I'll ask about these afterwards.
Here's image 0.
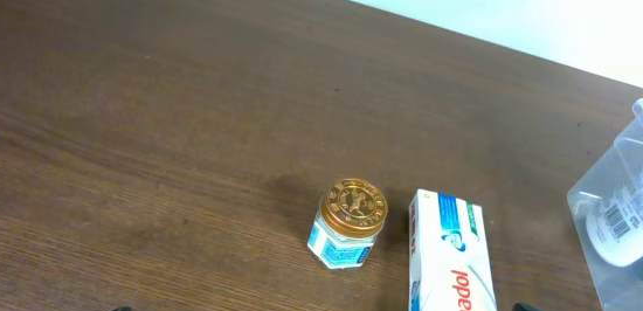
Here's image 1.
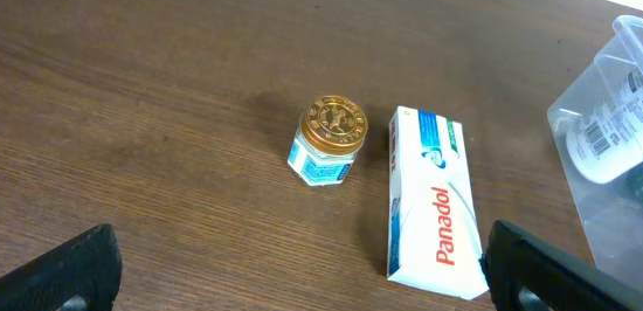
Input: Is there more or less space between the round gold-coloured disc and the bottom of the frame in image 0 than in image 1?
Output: less
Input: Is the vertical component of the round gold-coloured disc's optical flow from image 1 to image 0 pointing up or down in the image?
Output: down
